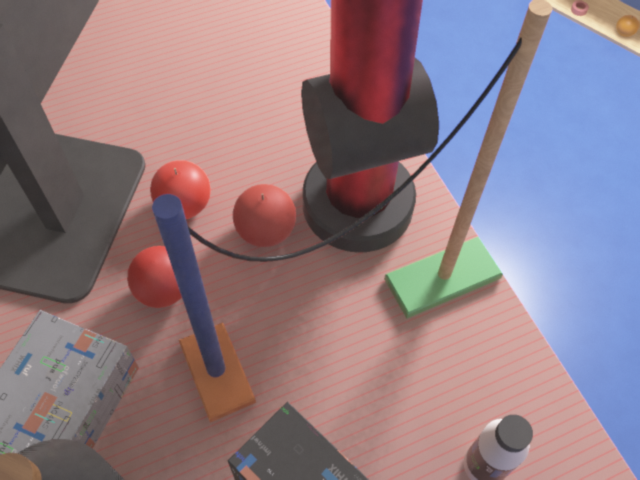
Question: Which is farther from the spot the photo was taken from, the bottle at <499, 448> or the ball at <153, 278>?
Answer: the ball

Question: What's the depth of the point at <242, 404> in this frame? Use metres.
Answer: about 0.73 m

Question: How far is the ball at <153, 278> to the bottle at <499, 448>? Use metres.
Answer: about 0.38 m

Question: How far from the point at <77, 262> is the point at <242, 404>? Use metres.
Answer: about 0.26 m

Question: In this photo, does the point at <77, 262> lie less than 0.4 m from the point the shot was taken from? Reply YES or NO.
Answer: NO

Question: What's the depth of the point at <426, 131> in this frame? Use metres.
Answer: about 0.70 m

